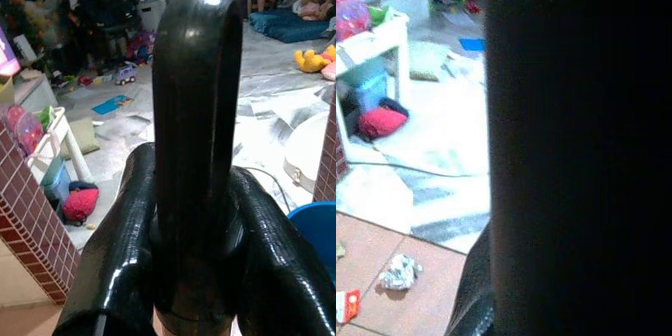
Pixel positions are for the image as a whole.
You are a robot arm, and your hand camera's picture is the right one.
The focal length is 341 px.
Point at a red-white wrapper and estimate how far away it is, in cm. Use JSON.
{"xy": [344, 303], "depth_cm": 84.7}
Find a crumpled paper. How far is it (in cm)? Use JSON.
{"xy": [397, 271], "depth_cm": 90.3}
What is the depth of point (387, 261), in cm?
95.9
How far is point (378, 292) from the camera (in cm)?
88.7
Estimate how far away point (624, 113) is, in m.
0.050
